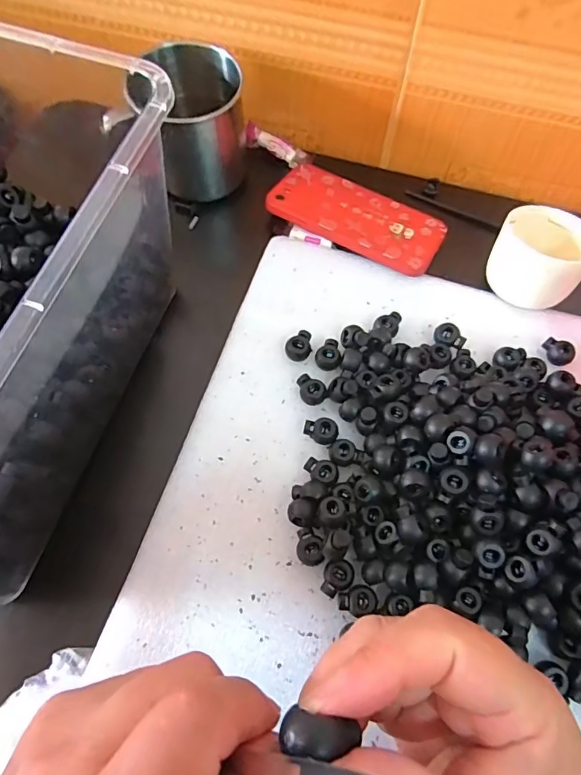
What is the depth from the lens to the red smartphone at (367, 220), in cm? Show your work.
Edge pixels: (275, 184), (436, 254)
Real span across the view: about 14.1 cm
Span in the image = sqrt((436 - 275)^2 + (254 - 184)^2) = 176 px
Focal length: about 470 px
Depth = focal length * real span / span in the image = 470 * 14.1 / 176 = 37.7 cm
